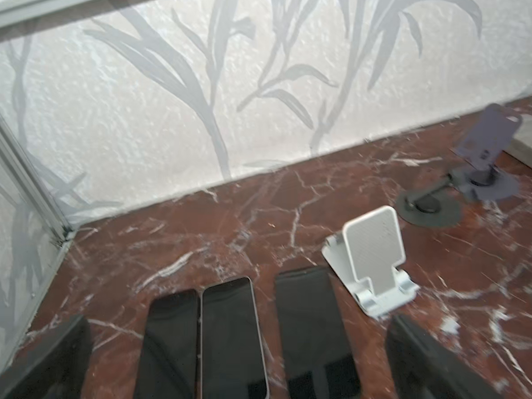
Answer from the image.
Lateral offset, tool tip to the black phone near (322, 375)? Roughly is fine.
Maybe 8 cm right.
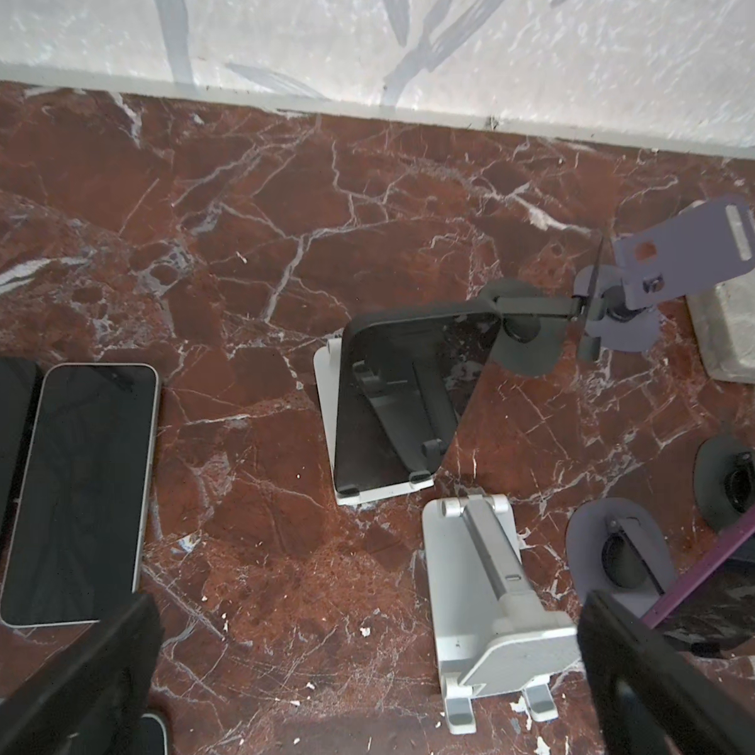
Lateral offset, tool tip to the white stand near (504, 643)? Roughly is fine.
Maybe 6 cm right.
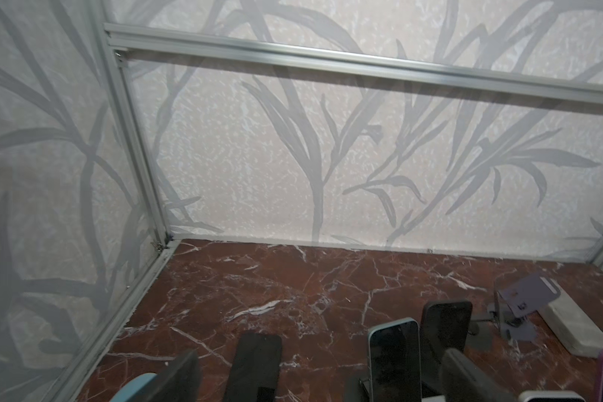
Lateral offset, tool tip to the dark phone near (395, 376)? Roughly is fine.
Maybe 9 cm right.
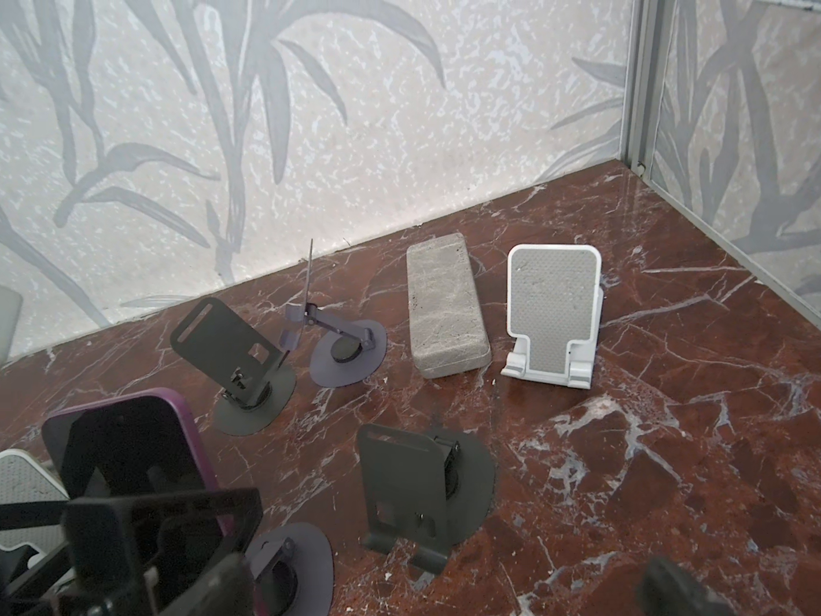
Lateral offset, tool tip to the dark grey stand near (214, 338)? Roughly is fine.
Maybe 20 cm left.
